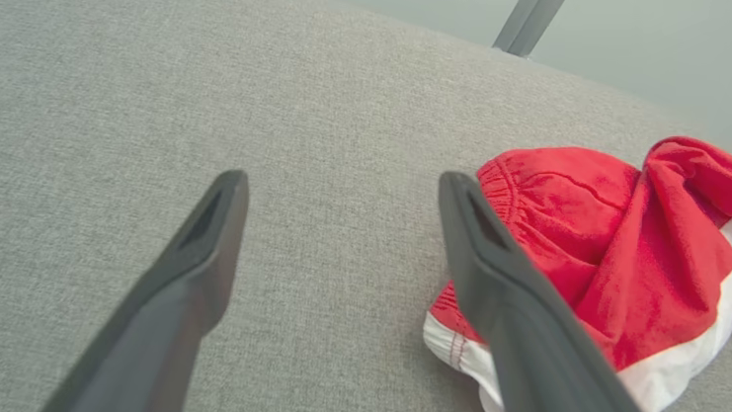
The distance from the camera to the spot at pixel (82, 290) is 19.2 centimeters.
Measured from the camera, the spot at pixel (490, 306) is 8.3 centimeters away.
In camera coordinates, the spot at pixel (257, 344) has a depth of 20.5 centimeters.
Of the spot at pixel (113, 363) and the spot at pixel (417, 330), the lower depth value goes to the spot at pixel (113, 363).
